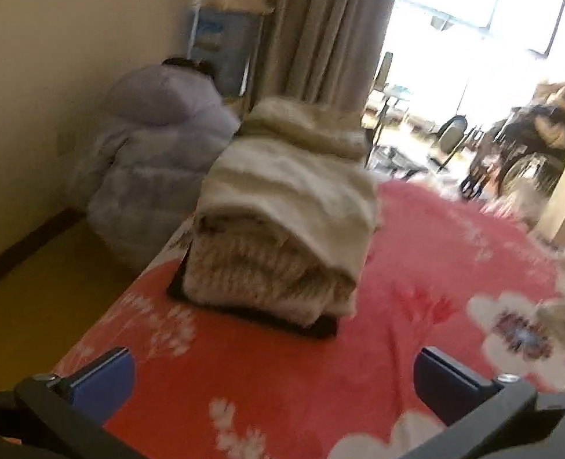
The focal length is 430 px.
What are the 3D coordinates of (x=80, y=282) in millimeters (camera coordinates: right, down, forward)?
(-582, 147, 1165)

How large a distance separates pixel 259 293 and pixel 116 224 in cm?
66.1

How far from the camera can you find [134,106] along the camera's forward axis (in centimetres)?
107.9

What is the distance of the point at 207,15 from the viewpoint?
5.693 ft

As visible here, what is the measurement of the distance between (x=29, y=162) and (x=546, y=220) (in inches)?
91.44

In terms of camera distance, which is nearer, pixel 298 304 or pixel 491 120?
pixel 298 304

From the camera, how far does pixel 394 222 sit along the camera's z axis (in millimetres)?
904

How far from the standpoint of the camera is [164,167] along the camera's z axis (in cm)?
103.5

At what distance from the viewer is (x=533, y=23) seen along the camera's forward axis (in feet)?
9.423

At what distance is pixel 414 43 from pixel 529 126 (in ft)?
4.424

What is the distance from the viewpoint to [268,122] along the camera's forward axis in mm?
794

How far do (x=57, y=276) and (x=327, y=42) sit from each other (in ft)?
4.763

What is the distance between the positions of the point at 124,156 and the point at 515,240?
1.005 meters

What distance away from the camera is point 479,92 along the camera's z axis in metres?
2.981

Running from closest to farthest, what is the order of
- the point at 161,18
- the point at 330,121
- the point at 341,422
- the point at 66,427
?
the point at 66,427 < the point at 341,422 < the point at 330,121 < the point at 161,18

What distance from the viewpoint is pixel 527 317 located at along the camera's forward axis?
0.726 meters

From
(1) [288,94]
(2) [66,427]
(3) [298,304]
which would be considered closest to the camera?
(2) [66,427]

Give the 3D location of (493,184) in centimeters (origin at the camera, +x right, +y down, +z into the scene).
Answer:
(128.5, -28.6, 245.6)

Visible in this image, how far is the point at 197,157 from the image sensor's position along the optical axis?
1.054 m

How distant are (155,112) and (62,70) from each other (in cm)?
39.8

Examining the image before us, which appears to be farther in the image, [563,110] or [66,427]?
[563,110]

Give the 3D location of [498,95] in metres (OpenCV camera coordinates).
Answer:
(1.624, -1.029, 2.928)

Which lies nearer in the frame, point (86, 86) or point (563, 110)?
point (86, 86)
